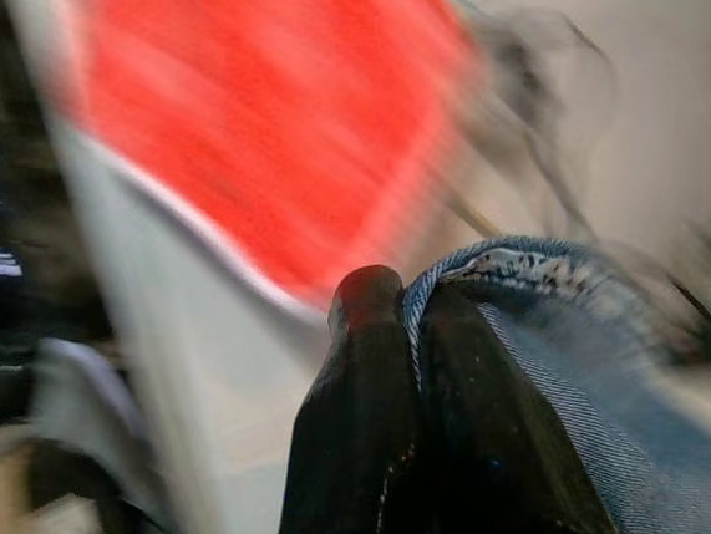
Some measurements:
**Which object has the greater depth, the point at [174, 295] or the denim hem @ [524, 281]?
[A] the denim hem @ [524, 281]
[B] the point at [174, 295]**
B

**Which object has the greater depth, the point at [445, 327] or the point at [582, 271]?
[A] the point at [582, 271]
[B] the point at [445, 327]**
A

**Which object has the greater depth, the point at [511, 257] or the point at [364, 342]?
[A] the point at [364, 342]
[B] the point at [511, 257]**
B

**Which object has the greater depth, the point at [517, 271] or the point at [357, 340]?
[A] the point at [357, 340]
[B] the point at [517, 271]**
B

**If I drew a straight line from the denim hem @ [524, 281] to the point at [357, 340], how long would it be?
[A] 6.7 centimeters
[B] 4.6 centimeters
[C] 3.2 centimeters**
B

**If I drew a straight line from the point at [364, 342] to the point at [511, 257], how long would it be?
[A] 4.2 centimeters
[B] 2.1 centimeters**
A

**Let me check the distance from the point at [445, 327] to the point at [174, 295].
[A] 12.4 centimeters
[B] 48.1 centimeters
[C] 24.4 centimeters**
C

